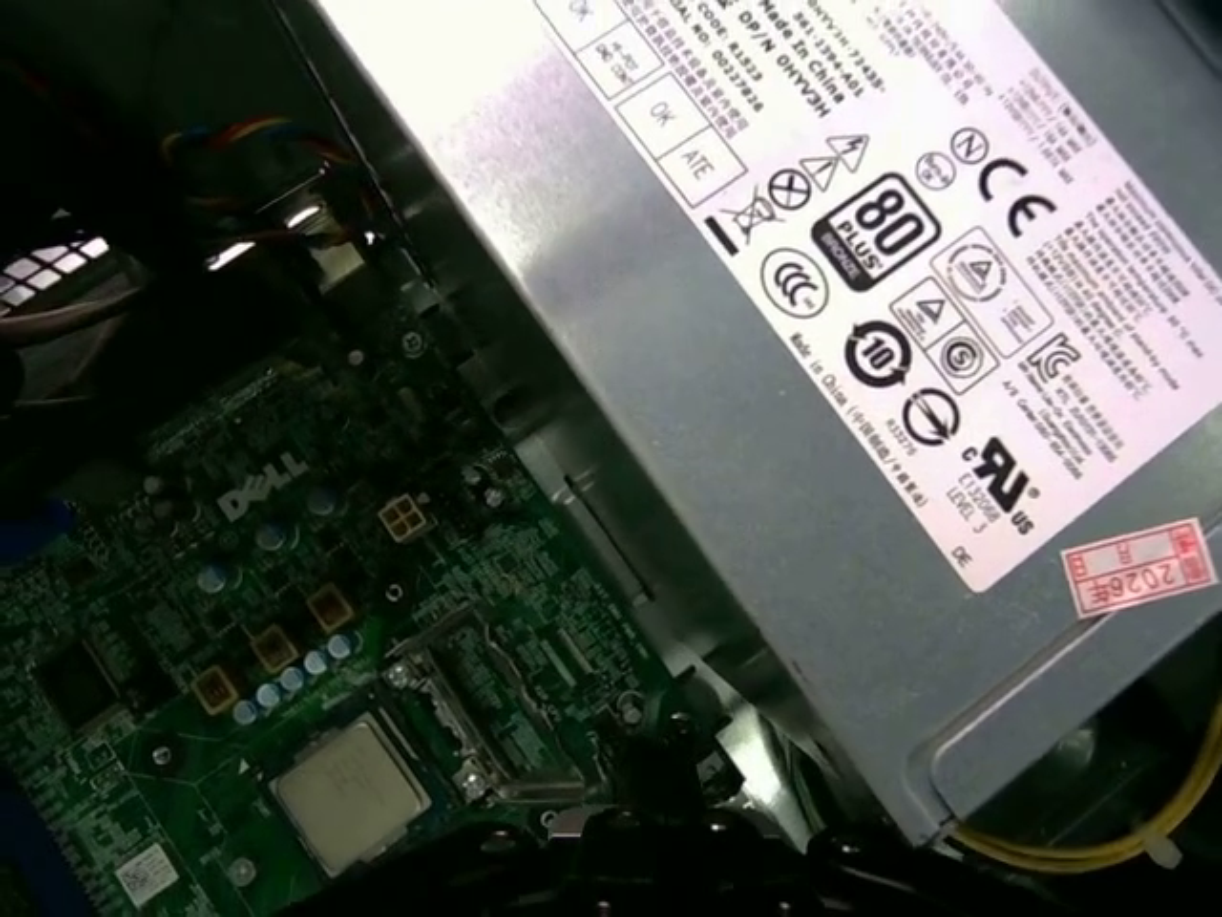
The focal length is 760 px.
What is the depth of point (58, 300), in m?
0.16
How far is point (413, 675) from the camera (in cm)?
20.6
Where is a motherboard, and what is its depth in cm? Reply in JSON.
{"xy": [333, 648], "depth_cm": 20.0}
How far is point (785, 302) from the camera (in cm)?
7.7
